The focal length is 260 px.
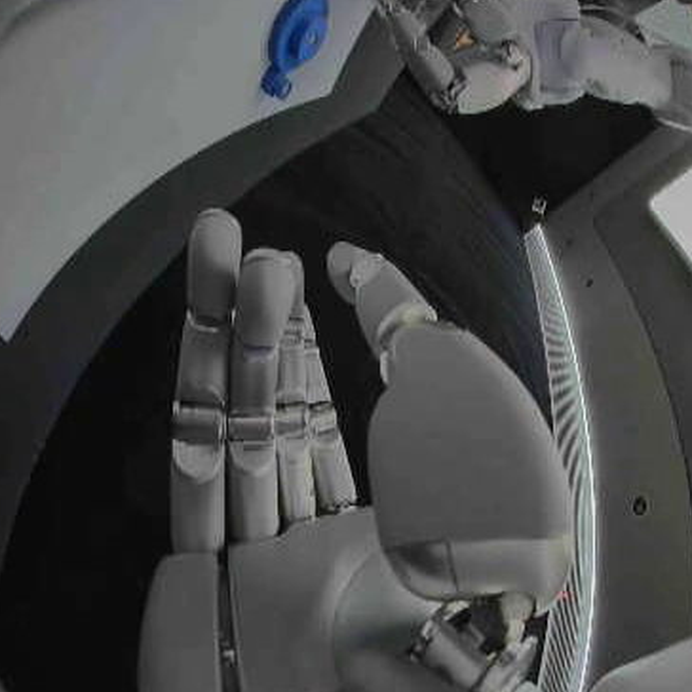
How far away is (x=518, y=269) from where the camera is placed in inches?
74.81

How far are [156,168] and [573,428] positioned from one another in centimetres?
205.1

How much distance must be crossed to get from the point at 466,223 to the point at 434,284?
73.7cm

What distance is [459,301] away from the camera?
3.698 feet

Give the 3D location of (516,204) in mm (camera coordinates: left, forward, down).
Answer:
(-1850, 2297, -1276)

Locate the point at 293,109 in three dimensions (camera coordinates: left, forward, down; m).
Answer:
(0.066, 0.265, -0.234)

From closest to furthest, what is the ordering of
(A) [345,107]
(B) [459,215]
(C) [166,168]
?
(C) [166,168]
(A) [345,107]
(B) [459,215]

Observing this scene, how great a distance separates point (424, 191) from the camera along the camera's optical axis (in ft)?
4.428

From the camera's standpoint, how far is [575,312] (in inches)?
61.64

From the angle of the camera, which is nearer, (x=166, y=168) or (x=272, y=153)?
(x=166, y=168)

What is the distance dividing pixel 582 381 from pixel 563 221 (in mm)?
1506

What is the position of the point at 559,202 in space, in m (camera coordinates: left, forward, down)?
(-2.297, 2.043, -1.291)

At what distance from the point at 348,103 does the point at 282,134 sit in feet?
0.757

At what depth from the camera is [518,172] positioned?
2065mm

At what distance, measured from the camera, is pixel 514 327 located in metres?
1.422

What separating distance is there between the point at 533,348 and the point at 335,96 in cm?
184.4

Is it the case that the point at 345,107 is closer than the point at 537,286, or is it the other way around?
the point at 345,107

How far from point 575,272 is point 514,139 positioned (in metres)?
1.172

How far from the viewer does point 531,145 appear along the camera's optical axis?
5.989ft

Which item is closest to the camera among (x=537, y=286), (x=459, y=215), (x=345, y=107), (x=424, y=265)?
(x=345, y=107)

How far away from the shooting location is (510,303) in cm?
151.3

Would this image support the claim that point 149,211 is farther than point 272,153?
No

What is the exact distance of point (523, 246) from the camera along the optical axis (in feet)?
7.702
